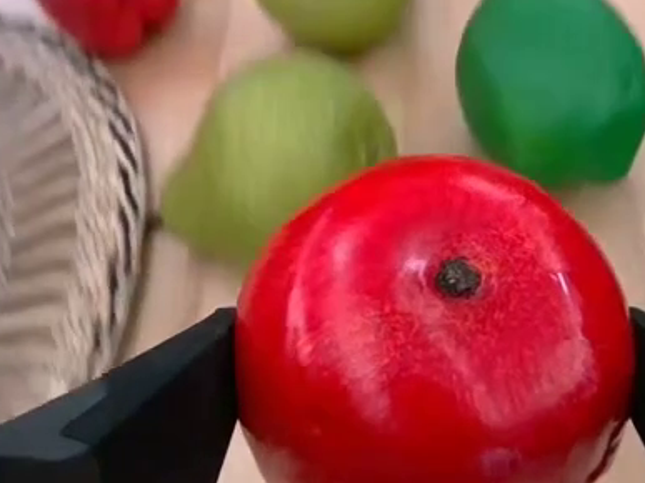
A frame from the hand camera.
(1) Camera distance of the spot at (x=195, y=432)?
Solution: About 3.4in.
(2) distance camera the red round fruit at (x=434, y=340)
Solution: About 3.0in.
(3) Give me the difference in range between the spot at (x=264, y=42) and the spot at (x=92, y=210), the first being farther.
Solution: About 1.6in.
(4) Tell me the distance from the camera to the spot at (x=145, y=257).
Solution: About 9.4in.
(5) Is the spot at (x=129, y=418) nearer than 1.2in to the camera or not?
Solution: No.
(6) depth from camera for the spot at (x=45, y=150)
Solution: About 10.8in.
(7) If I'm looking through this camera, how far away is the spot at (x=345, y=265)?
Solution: About 3.3in.
